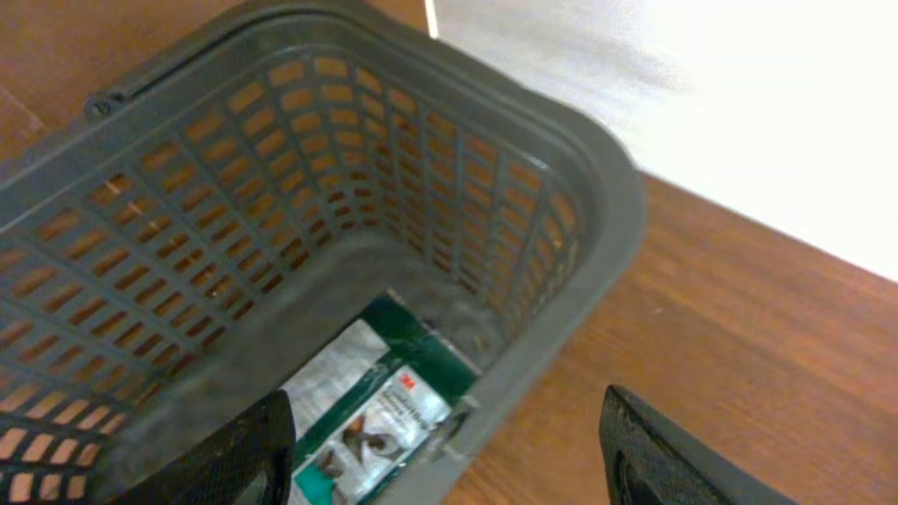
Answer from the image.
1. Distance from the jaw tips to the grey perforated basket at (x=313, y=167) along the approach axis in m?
0.334m
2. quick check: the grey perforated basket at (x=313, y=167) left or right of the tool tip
Left
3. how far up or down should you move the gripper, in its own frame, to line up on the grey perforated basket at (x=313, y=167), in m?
Down: 0.040m
